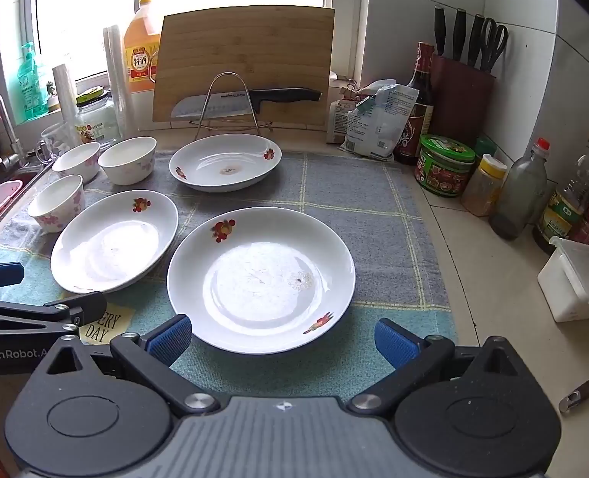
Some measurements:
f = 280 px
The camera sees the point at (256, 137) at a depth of 48.6 centimeters.
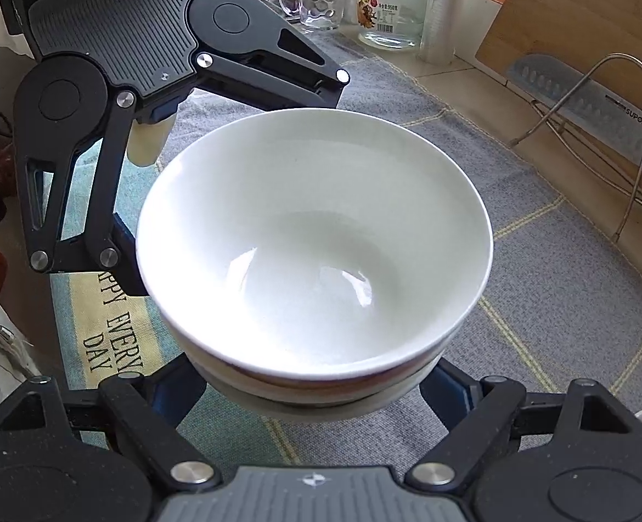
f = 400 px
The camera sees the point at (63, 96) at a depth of 12.7 centimeters.
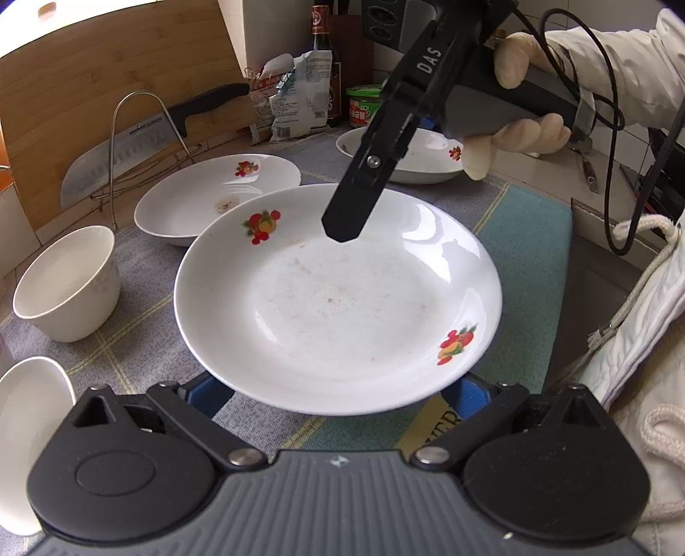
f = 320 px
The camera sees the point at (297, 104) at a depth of 46.3 centimeters.
